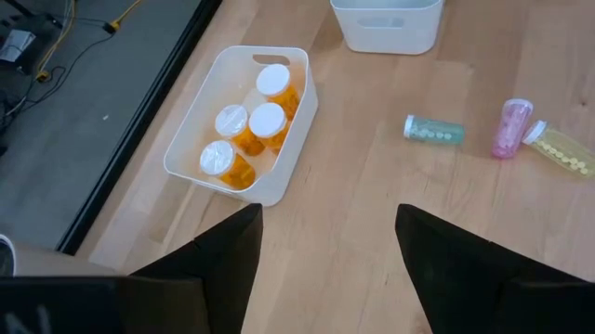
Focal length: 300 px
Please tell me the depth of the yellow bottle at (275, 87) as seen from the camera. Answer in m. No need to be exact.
0.38 m or so.
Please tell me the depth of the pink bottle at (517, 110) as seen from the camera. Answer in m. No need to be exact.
0.32 m or so.
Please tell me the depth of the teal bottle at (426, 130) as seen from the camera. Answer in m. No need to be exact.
0.35 m or so.
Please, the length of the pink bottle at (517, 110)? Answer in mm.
I'd say 68 mm.
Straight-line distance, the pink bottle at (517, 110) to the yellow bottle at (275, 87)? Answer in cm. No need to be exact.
About 28 cm, straight-line.
